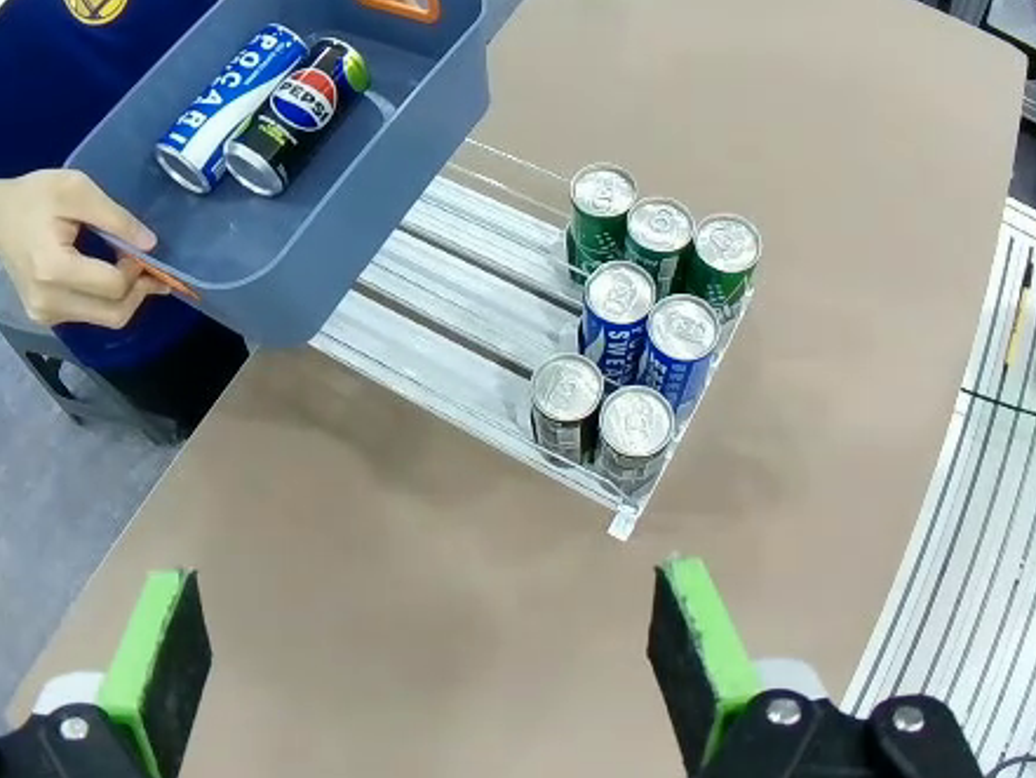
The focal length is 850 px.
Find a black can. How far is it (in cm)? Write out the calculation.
Location: (325, 85)
Endpoints: (242, 181), (356, 51)
Apparent size = √((356 - 242)² + (181 - 51)²) = 173 px
Physical size ≈ 12.5 cm
Distance = focal length × physical size / apparent size = 850 × 12.5 / 173 = 61.4 cm
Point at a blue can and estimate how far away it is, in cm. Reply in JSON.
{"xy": [189, 151], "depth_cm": 56.5}
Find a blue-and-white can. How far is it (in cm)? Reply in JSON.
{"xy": [680, 323], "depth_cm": 57.7}
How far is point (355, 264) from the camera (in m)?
0.531
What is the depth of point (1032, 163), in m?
1.735
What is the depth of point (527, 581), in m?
0.650
